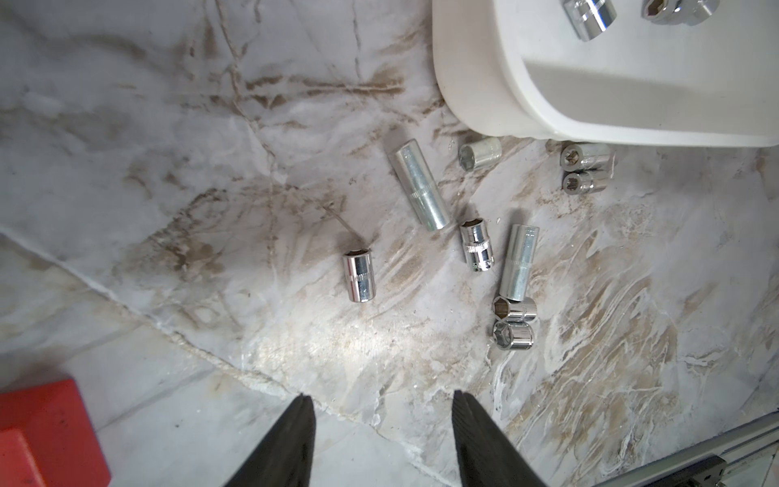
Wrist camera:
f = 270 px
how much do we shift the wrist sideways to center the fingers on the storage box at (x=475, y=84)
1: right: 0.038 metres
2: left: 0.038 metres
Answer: 1
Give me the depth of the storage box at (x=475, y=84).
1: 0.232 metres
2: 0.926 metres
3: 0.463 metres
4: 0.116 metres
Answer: 4
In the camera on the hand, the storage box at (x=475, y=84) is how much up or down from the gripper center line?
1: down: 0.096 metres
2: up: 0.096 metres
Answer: 2
